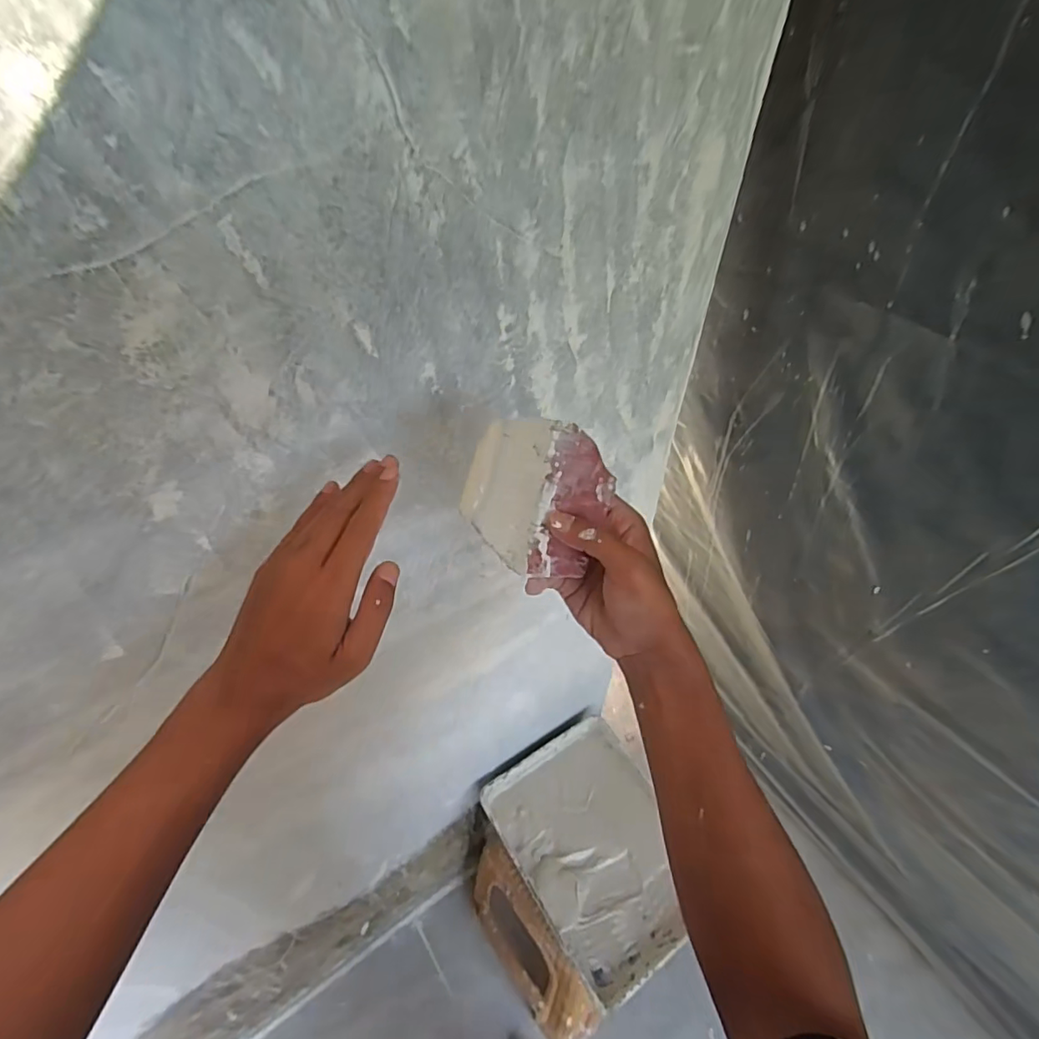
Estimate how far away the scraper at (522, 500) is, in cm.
35.1
